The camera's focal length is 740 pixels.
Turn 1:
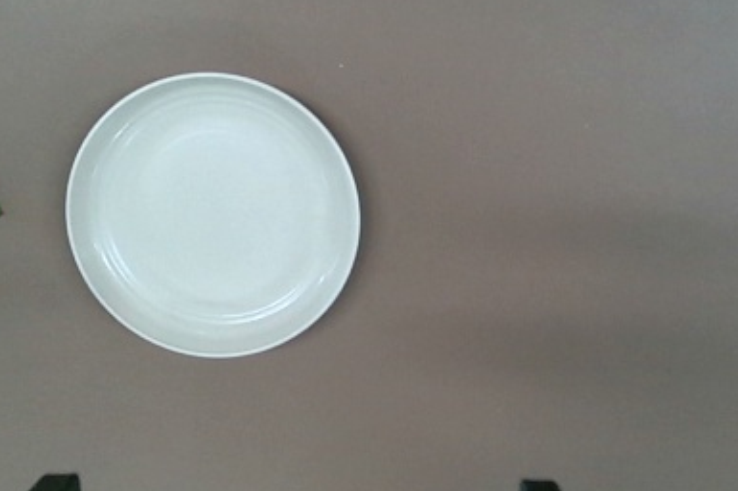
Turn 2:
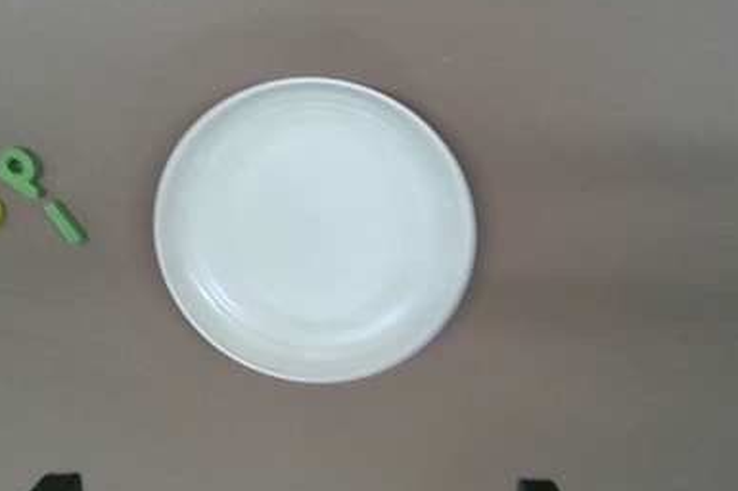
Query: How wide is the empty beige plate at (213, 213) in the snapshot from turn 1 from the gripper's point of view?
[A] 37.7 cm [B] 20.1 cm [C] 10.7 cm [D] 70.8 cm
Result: [B] 20.1 cm
